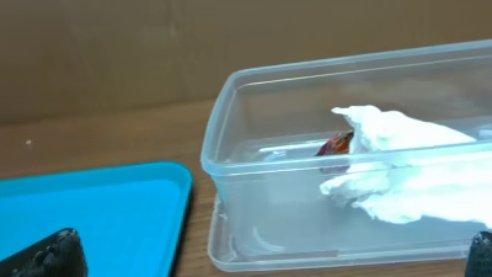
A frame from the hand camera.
Only counting the approach direction, the white napkin at pixel (486, 187) is forward of the fingertip plane by 19 centimeters.
To line the gripper up with the white napkin at pixel (486, 187), it needs to move 17 centimeters to the right.
